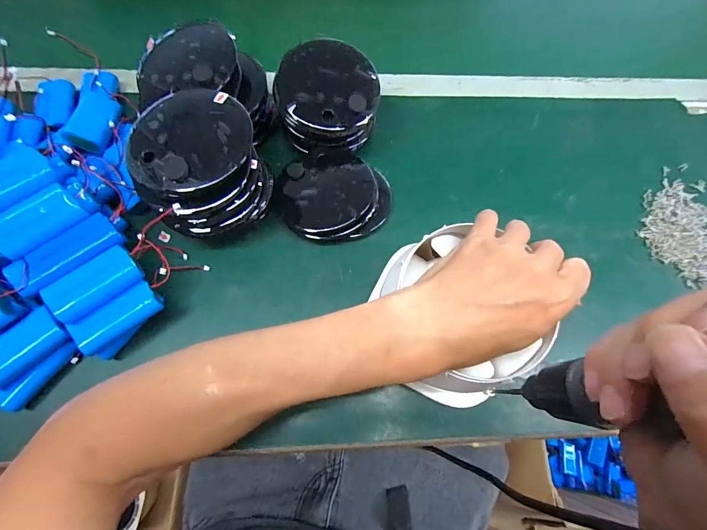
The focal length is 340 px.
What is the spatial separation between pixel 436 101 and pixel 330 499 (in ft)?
1.703

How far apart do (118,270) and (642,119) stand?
0.629 meters

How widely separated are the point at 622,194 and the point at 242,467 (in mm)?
568

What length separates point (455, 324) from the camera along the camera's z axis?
0.194m

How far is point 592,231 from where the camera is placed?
391 mm

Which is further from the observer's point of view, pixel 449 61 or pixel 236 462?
pixel 449 61

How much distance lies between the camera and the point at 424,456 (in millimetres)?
452

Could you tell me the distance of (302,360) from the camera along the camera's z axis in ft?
0.651

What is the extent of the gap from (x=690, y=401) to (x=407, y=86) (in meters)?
0.444

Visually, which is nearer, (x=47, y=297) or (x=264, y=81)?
(x=47, y=297)

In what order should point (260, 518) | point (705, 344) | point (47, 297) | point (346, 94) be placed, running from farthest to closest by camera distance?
1. point (260, 518)
2. point (346, 94)
3. point (47, 297)
4. point (705, 344)

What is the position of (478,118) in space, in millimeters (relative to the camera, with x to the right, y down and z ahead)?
(159, -186, 432)

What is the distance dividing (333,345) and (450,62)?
3.069 ft

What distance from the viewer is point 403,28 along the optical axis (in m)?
0.826

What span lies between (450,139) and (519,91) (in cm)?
13.3

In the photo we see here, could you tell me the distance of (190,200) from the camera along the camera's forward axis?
0.928 feet

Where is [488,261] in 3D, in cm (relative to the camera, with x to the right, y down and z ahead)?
(8.3, -0.2, 20.8)

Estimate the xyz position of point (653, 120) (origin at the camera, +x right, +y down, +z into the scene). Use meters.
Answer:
(0.396, -0.191, 0.449)

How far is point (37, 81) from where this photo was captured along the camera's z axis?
0.395 meters

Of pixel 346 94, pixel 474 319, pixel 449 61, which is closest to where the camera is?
pixel 474 319

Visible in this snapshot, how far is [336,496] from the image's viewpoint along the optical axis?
1.371 ft

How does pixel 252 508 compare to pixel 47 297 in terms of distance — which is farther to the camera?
pixel 252 508

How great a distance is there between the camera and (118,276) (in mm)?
276
